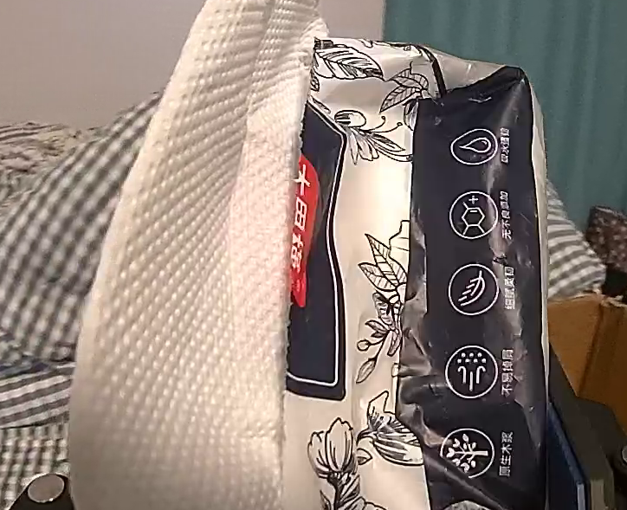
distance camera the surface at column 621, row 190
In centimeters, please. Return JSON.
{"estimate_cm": 186.7}
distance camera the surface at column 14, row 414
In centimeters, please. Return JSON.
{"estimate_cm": 53.2}
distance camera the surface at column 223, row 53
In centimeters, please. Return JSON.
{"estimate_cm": 7.1}
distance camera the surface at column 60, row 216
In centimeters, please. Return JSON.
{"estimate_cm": 49.0}
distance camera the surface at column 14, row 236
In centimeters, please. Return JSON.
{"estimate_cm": 47.9}
